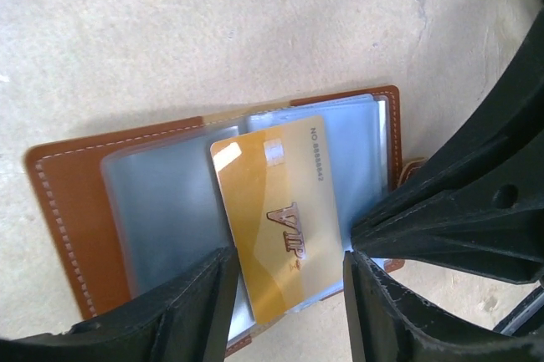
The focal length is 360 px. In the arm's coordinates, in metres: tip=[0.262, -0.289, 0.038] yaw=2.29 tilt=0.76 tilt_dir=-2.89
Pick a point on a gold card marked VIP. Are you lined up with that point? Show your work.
Gold card marked VIP: pixel (273, 169)
Where the gripper would land if lowered vertically: (278, 246)
Offset right in the image ~ -0.002 m
Offset up in the image ~ 0.034 m
Image right, in the arm's axes = (cos(yaw), sin(yaw)) = (cos(2.29), sin(2.29)) = (-0.659, 0.752)
Image up, in the arm's axes = (-sin(yaw), cos(yaw)) = (-0.752, -0.659)
Move = offset right * image right + offset up * image up = -0.002 * (-0.659, 0.752) + 0.034 * (-0.752, -0.659) = (-0.024, -0.024) m
Goal = tip + move = (0.262, -0.289) + (-0.024, -0.024) = (0.238, -0.313) m
Distance to move = sqrt((-0.024)**2 + (-0.024)**2) = 0.034 m
Lined up (within 0.02 m)? 0.034 >= 0.02, so no
